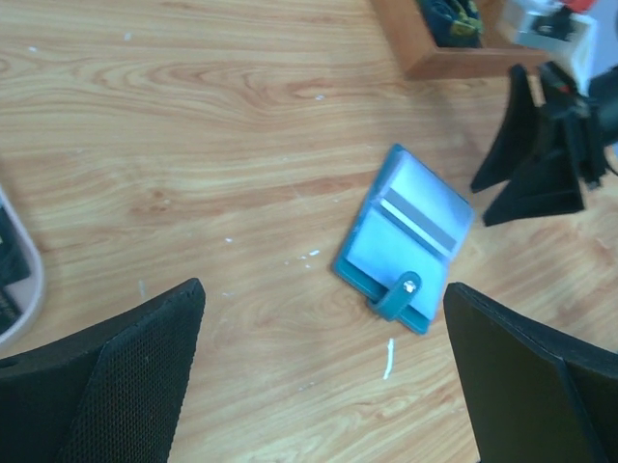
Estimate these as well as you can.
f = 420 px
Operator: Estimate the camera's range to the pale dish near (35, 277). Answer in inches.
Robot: ~10in
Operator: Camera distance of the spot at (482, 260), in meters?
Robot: ~0.43m
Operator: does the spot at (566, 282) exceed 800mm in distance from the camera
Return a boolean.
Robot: False
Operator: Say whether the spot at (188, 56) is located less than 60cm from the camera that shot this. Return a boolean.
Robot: True
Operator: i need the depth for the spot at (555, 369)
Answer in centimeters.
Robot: ~8cm
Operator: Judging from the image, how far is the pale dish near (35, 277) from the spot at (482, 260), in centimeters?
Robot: ~38cm
